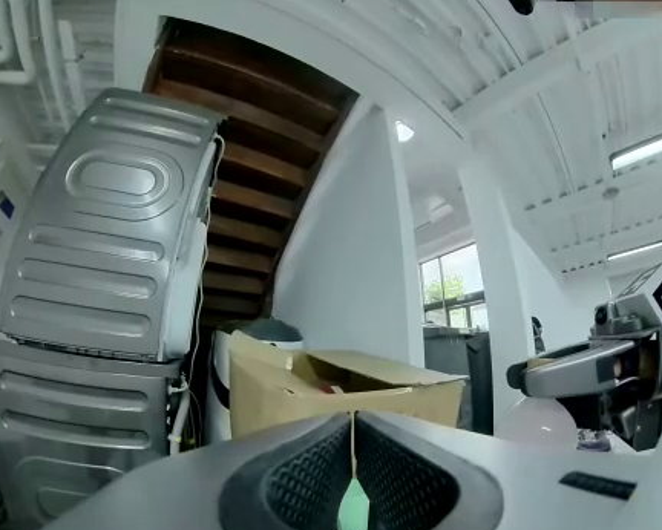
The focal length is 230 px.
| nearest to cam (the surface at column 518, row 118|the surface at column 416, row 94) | The surface at column 416, row 94. |
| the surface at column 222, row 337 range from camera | 1.2 m. |
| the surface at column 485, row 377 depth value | 1.3 m. |
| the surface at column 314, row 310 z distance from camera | 1.6 m. |
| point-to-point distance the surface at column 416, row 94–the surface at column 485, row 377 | 1.9 m. |
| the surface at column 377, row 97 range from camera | 1.3 m. |
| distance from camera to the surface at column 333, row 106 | 1.5 m. |
